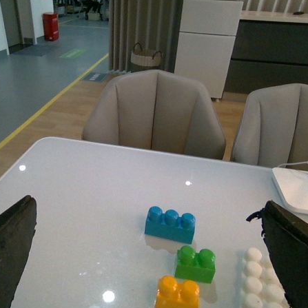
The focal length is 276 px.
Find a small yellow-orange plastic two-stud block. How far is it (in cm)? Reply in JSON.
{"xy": [177, 294], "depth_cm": 39.2}
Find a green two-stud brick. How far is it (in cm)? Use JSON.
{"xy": [196, 263], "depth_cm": 44.7}
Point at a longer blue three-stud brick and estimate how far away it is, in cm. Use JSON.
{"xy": [170, 223], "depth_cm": 51.6}
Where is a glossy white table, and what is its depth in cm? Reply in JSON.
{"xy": [75, 209], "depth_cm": 61.6}
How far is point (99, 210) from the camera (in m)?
0.615
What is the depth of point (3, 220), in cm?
8.3
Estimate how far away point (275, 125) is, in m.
0.856
